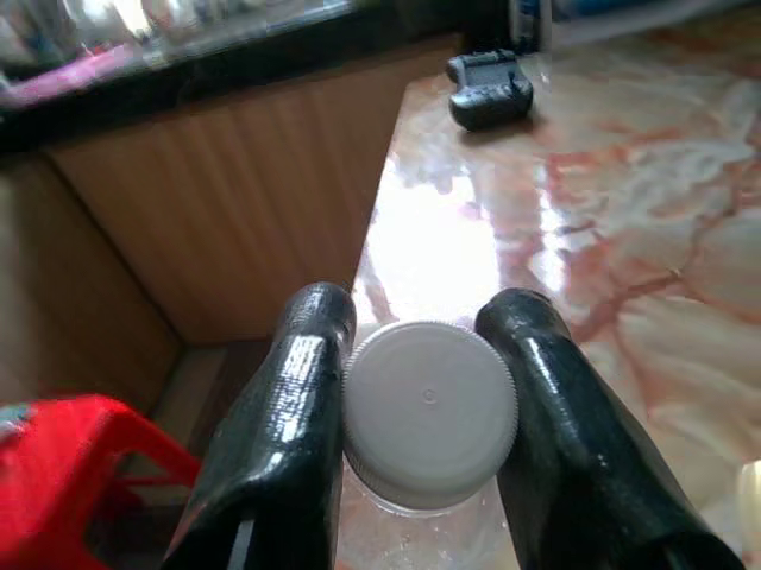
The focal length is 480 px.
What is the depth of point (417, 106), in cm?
64.9
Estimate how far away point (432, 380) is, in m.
0.077
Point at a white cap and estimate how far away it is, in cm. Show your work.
Pixel: (429, 392)
Edge pixels: (430, 322), (430, 508)
Size in the image = 508 − 322 = 186 px
True size ≈ 2.9 cm
Depth = focal length × true size ÷ size in the image = 480 × 2.9 ÷ 186 = 7.5 cm
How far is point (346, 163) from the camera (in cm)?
104.4
